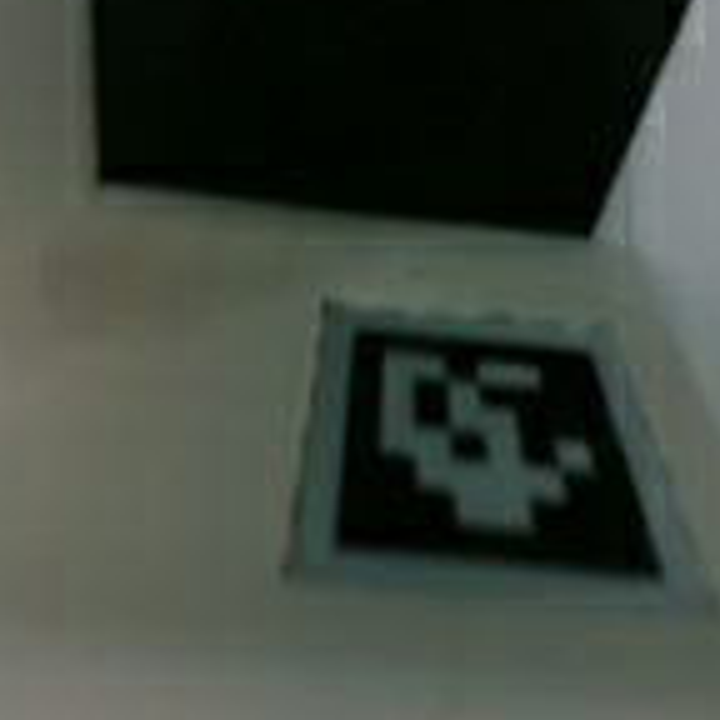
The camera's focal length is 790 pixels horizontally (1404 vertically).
farther from camera: the spot at pixel (562, 262) than the tag at (487, 447)? -> Yes.
farther from camera: the spot at pixel (182, 77) than the spot at pixel (172, 437)? -> Yes.
From where this photo was taken, how far away is the spot at pixel (627, 392), in cm? Leave out the unit. -> 6.5
the depth at the spot at pixel (202, 27), in cm? Leave out the unit. -> 8.1
Compute the depth of the spot at pixel (87, 347) in camera coordinates. Measure in cm. Leave out the unit. -> 6.6
Would you say the spot at pixel (112, 62) sits under 4 cm away from the camera? -> No.
Calculate the distance from the tag at (487, 447) to the spot at pixel (182, 77). Measure in cm. Leave out the unit. -> 4.1
What's the distance between the spot at pixel (562, 262) and the spot at pixel (627, 392), in cm? Leave out the unit. -> 1.7
